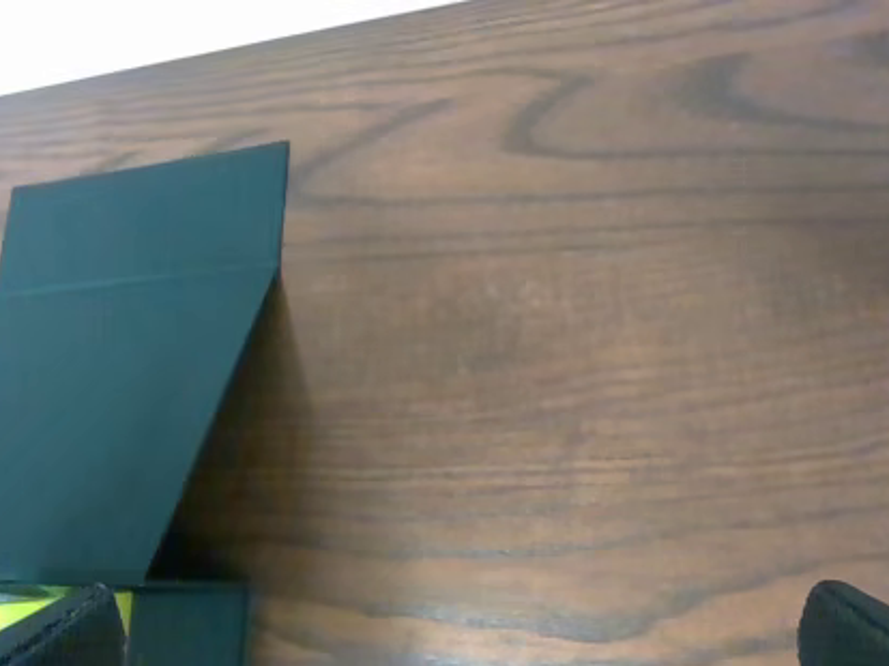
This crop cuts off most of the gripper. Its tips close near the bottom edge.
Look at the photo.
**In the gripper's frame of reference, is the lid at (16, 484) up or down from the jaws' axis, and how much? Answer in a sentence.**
The up/down move of the end effector in its own frame that lines it up with the lid at (16, 484) is 10.0 cm down.

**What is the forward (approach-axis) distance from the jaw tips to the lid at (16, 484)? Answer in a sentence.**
Measured along the approach axis, the fingertips are short of the lid at (16, 484) by 19.2 cm.

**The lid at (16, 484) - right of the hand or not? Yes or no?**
no

